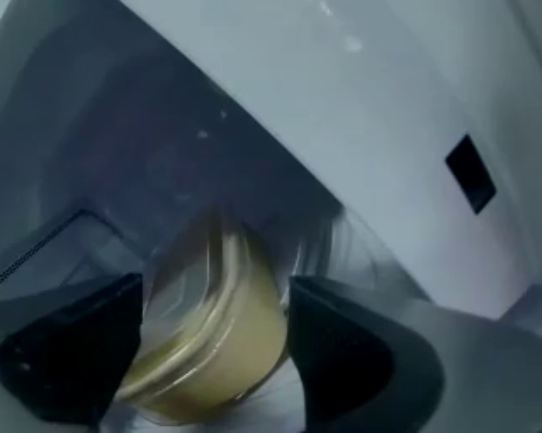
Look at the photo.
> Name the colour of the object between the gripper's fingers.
Pale yellow
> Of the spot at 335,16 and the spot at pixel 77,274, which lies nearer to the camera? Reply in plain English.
Looks like the spot at 335,16.
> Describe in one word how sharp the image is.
Blurry
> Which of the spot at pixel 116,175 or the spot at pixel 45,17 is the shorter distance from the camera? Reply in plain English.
The spot at pixel 45,17 is closer to the camera.
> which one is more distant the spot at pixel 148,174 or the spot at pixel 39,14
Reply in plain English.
The spot at pixel 148,174, it's more distant.
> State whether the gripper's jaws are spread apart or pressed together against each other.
The gripper's jaws are spread apart.
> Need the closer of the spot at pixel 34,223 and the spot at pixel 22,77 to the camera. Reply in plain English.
Should be the spot at pixel 22,77.
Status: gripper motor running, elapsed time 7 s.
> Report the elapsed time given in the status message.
The elapsed time is 7 s.
